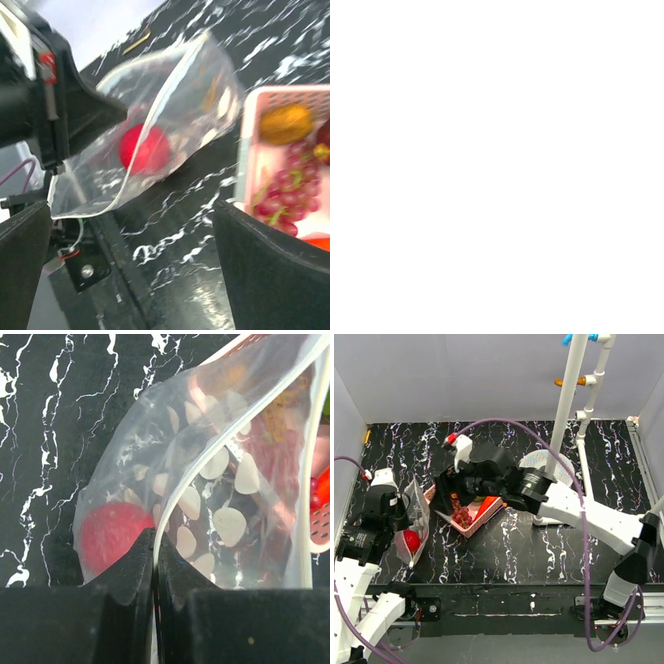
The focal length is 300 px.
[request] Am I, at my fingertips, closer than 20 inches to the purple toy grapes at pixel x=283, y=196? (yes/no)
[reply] Yes.
